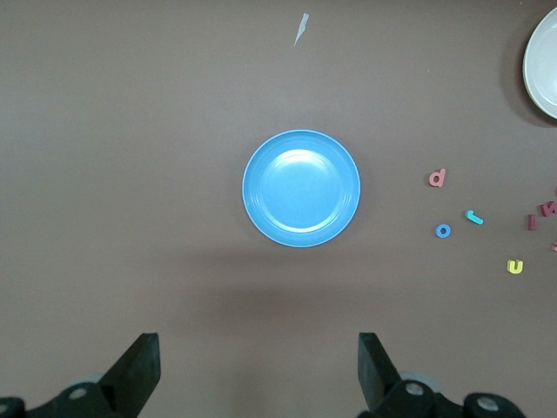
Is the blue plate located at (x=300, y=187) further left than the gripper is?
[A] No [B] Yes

A

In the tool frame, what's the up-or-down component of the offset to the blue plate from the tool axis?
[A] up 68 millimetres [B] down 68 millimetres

A

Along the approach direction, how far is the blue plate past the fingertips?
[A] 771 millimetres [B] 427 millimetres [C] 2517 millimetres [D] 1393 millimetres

B

